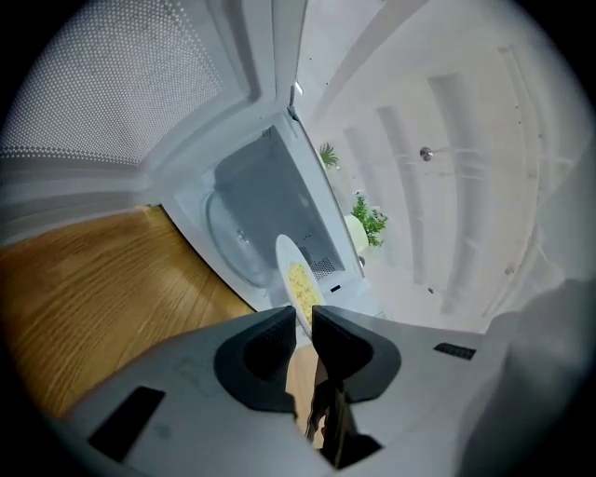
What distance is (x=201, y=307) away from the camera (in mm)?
175

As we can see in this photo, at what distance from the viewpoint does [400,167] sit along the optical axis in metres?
2.506

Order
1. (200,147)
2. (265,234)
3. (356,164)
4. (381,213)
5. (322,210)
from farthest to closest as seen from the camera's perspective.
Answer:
(356,164) → (265,234) → (381,213) → (322,210) → (200,147)

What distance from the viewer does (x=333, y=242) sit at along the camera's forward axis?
24.2cm

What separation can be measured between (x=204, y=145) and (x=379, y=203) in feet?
15.077

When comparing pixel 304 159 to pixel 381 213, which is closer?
pixel 304 159

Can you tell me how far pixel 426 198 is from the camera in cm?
230.1

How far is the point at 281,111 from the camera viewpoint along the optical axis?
0.147 meters

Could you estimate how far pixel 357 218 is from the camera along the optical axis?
0.385 meters

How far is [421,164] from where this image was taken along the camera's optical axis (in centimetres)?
200.7

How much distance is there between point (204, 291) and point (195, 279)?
0.025 metres

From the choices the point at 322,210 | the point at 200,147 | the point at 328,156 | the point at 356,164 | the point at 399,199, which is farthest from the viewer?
the point at 356,164

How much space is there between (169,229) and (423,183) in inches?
139.30

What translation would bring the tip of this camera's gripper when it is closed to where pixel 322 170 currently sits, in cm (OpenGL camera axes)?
(2.4, 15.2, -7.9)

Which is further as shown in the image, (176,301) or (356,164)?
(356,164)

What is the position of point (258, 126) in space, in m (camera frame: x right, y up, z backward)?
(-0.055, 0.148, -0.153)

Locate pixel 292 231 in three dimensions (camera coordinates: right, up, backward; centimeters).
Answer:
(-2.6, 2.5, -48.8)

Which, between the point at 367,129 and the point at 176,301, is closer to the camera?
the point at 176,301

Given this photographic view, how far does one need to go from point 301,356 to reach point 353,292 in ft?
0.904

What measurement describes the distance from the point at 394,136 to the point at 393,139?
2.77 inches

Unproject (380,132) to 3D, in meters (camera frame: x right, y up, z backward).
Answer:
(1.724, 2.288, -2.375)

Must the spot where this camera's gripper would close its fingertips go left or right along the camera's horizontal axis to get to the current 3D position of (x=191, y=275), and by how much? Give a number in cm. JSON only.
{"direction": "left", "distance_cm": 18.1}

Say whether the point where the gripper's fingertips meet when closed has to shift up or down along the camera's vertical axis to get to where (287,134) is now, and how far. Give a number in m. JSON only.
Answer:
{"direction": "up", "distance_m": 0.192}

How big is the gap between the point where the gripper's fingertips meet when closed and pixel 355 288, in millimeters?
205

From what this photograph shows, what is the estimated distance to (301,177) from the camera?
0.192 metres

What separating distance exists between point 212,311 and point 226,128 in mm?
265

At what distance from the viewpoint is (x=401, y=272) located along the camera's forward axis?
14.523 ft
